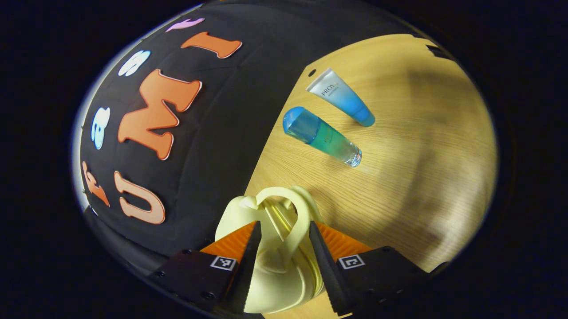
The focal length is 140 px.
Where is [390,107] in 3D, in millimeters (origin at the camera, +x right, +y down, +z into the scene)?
(184, -107, 176)

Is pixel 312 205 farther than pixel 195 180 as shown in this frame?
No

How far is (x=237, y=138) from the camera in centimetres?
64.9

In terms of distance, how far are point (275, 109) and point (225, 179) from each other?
1.604 feet

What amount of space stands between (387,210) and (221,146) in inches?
25.94

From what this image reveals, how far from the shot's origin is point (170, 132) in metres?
0.474

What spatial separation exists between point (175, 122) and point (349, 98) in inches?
25.84

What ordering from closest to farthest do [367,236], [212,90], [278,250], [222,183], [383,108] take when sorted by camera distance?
[278,250] < [367,236] < [383,108] < [212,90] < [222,183]

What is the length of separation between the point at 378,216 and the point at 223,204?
28.20 inches

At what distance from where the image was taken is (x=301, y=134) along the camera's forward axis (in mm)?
155

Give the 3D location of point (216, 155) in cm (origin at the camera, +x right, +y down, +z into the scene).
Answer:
(-31.3, -3.3, 61.5)

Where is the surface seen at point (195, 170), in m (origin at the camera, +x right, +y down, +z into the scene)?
(-0.410, 0.047, 0.575)

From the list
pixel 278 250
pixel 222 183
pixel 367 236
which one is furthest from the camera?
pixel 222 183

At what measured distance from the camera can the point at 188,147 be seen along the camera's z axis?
0.537 m

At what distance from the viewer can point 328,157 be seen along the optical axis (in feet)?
0.952

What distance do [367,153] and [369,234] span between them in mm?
143

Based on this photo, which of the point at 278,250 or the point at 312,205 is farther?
the point at 312,205

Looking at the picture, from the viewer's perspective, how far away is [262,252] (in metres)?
0.122

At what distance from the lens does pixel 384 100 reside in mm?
189

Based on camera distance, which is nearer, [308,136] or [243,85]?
[308,136]

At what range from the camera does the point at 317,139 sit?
0.533 ft

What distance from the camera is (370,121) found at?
0.647 feet

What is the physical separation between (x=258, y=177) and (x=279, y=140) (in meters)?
0.211
